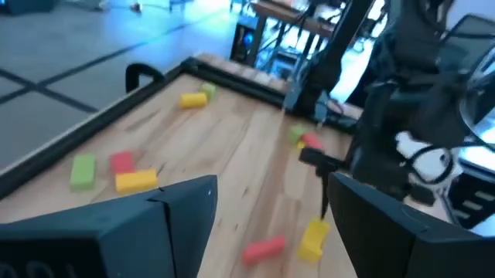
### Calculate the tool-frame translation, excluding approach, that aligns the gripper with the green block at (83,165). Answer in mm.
left by 275, then down by 114

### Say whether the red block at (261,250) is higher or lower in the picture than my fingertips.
lower

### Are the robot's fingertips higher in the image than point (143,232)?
yes

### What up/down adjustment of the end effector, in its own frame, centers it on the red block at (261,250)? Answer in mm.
down by 205

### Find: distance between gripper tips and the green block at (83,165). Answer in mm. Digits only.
394

